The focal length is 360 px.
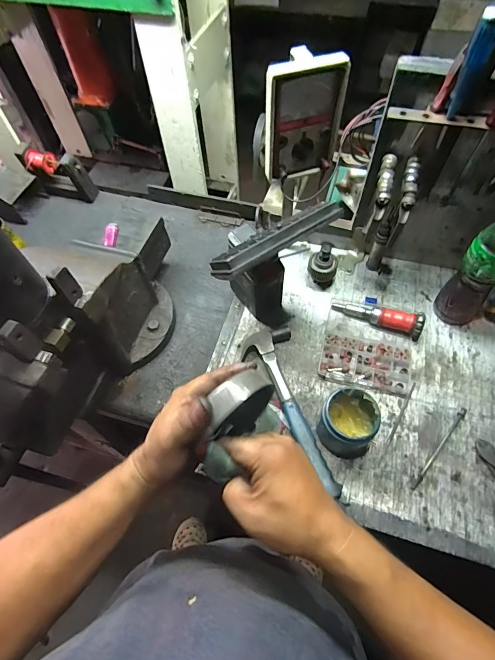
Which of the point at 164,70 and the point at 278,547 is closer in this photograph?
the point at 278,547

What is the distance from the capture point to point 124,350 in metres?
0.724

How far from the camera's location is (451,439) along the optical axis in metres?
0.640

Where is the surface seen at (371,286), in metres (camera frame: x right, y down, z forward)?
(0.283, -0.099, 0.818)

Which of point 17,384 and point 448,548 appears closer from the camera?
point 17,384

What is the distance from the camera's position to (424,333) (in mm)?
747

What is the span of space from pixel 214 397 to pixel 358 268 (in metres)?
0.617

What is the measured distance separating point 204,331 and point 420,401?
1.528ft

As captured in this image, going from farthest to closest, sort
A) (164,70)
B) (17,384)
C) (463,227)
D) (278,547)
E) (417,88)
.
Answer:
1. (164,70)
2. (463,227)
3. (417,88)
4. (17,384)
5. (278,547)

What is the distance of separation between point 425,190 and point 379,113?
0.161 meters

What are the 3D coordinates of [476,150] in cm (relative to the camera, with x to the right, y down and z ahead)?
(36.9, -28.9, 57.7)

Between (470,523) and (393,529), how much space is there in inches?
4.82

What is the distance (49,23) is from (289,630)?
1.383 m

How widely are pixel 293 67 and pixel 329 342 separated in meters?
0.471

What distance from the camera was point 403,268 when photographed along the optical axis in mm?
840

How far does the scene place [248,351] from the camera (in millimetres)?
730

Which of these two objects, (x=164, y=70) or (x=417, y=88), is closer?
(x=417, y=88)

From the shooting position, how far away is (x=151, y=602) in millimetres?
295

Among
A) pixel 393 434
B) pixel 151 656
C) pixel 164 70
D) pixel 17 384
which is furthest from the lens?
pixel 164 70

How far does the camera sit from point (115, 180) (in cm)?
133.7

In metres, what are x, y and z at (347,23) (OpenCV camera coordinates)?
(0.535, -1.635, 1.912)

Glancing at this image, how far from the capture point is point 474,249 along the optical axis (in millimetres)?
619

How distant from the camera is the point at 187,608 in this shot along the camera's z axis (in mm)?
293
